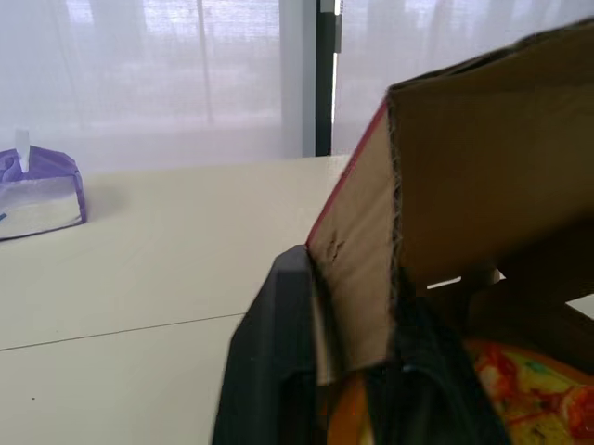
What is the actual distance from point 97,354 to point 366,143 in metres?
0.270

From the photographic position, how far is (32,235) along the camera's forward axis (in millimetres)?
421

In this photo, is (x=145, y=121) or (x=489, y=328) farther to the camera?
(x=145, y=121)

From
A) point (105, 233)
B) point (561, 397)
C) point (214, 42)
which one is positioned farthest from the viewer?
point (214, 42)

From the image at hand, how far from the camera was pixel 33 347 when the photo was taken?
263 millimetres

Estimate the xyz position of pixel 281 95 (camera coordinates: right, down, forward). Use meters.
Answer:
(-0.035, -0.281, 0.816)

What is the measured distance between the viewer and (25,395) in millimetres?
226

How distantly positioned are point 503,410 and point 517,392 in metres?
0.014

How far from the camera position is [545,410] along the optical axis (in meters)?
0.205

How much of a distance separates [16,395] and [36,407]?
2.0 centimetres

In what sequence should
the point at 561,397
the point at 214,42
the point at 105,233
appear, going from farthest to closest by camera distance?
the point at 214,42 → the point at 105,233 → the point at 561,397

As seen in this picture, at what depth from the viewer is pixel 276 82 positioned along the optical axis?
0.802 meters

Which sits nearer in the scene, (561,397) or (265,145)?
(561,397)

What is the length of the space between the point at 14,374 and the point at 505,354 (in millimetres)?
323

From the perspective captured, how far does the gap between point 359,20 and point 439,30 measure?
197mm

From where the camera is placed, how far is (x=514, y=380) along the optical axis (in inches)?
8.54

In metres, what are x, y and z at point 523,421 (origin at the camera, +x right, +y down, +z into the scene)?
(0.128, 0.114, 0.202)

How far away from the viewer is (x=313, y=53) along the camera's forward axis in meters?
0.788

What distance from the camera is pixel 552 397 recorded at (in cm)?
20.8

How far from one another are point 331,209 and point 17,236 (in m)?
0.478

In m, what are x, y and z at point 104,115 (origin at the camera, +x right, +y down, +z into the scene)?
(-0.399, -0.218, 0.750)

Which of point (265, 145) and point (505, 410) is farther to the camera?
point (265, 145)

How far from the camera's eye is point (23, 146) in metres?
0.463
